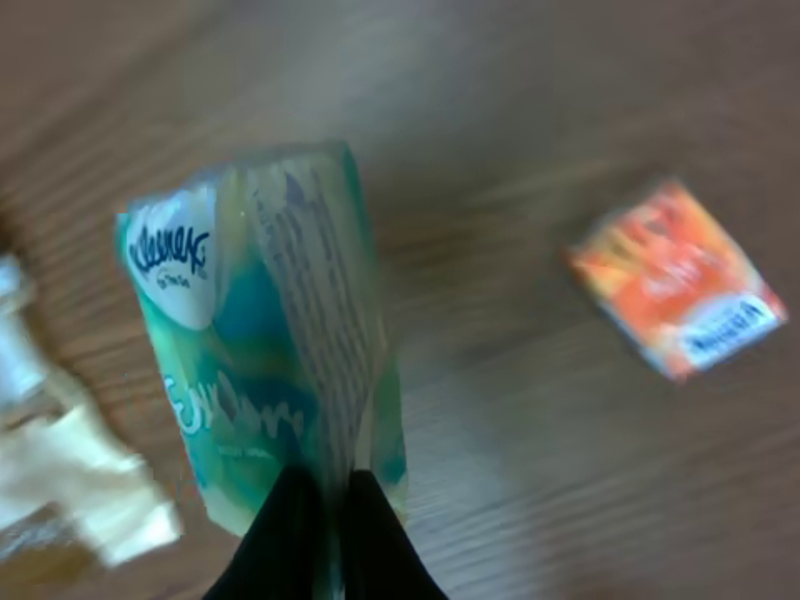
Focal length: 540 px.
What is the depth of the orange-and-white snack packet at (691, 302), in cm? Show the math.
Physical size ≈ 7.5 cm
Edges: (622, 214), (730, 353)
Apparent size = sqrt((730 - 622)^2 + (353 - 214)^2) = 176 px
Depth = focal length * physical size / apparent size = 540 * 7.5 / 176 = 23.0 cm
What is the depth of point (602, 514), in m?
0.283
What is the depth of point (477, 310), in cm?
26.1
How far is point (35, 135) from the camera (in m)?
0.261
